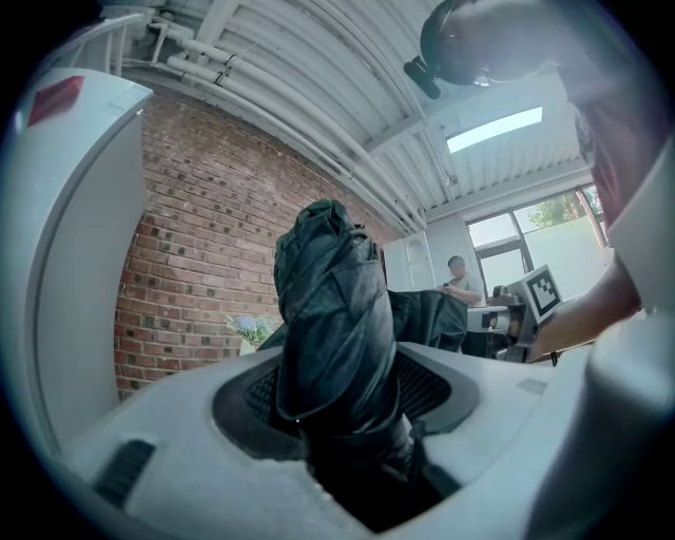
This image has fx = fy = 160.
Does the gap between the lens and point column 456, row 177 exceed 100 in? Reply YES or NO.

NO

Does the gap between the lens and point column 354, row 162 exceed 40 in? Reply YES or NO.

YES

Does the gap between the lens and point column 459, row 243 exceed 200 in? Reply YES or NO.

NO

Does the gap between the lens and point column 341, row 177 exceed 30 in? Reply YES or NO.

YES

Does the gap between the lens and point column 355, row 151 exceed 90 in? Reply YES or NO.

NO

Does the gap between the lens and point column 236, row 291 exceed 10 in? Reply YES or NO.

YES

